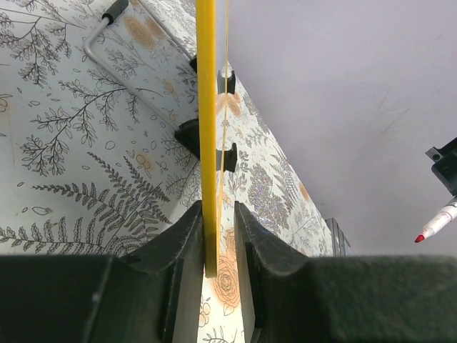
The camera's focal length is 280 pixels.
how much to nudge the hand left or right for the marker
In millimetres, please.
right: 162
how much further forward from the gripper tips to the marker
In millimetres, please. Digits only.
24
